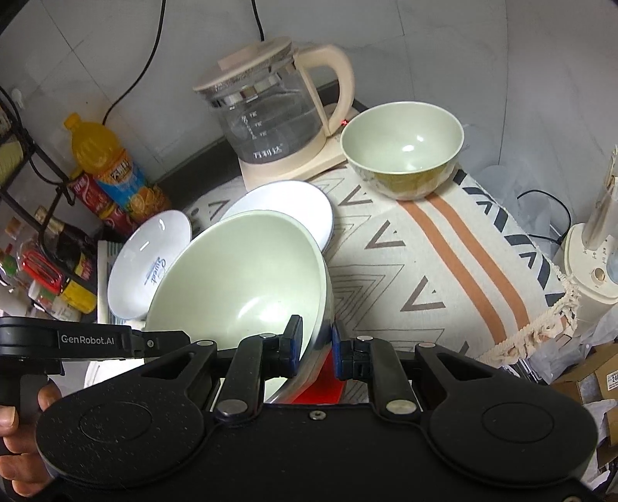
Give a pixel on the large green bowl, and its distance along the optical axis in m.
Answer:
(240, 270), 0.217 m

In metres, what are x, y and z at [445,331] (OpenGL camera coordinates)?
(0.126, -0.076, -0.257)

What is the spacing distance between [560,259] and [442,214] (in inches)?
18.78

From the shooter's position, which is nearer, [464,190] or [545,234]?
[464,190]

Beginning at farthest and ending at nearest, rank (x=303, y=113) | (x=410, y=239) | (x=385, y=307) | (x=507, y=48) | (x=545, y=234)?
(x=545, y=234) > (x=507, y=48) > (x=303, y=113) > (x=410, y=239) > (x=385, y=307)

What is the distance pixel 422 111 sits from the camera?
13.41 inches

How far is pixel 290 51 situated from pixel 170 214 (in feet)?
1.071

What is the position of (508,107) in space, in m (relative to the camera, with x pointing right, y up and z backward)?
(0.642, 0.495, -0.712)

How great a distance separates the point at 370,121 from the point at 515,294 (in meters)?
0.289

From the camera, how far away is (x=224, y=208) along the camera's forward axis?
17.87 inches

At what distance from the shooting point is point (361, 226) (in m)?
0.351

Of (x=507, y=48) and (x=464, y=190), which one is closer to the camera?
(x=464, y=190)

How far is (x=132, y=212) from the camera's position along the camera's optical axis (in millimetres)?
458

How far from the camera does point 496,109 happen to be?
722mm

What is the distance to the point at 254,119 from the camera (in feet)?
1.101

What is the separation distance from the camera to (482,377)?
0.066 metres

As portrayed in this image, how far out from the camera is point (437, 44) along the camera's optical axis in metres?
0.508

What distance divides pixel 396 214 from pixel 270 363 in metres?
0.287
